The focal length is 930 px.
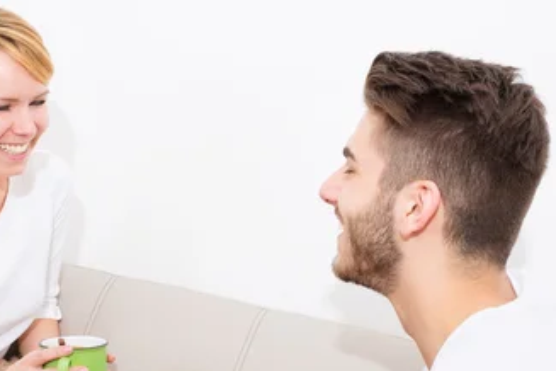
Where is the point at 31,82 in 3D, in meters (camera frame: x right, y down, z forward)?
(-0.43, -0.18, 1.61)

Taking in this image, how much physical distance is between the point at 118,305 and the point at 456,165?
2.85ft

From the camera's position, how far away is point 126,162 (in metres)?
1.94

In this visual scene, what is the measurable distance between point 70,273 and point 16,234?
0.22 meters

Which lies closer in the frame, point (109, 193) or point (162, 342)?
point (162, 342)

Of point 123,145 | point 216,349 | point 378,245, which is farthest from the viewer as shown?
point 123,145

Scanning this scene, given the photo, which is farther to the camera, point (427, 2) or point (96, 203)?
point (96, 203)

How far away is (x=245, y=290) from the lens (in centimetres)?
181

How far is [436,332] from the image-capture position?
1097mm

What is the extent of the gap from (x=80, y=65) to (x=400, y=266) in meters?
1.08

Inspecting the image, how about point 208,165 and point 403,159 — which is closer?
point 403,159

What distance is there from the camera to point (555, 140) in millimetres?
1544

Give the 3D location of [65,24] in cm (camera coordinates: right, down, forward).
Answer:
(-46, -35, 198)

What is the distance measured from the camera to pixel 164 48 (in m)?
1.87

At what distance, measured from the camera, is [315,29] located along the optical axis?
1719 mm

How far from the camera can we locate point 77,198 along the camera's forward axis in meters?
2.00

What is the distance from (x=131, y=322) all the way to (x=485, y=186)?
840 millimetres

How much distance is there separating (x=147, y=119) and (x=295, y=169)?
355 millimetres

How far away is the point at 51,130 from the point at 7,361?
57 centimetres

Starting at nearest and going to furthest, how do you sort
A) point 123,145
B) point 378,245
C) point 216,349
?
point 378,245, point 216,349, point 123,145

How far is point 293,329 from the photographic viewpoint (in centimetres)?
160

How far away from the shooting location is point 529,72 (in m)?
1.55

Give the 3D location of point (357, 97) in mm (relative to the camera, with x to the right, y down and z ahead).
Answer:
(141, -156, 1687)
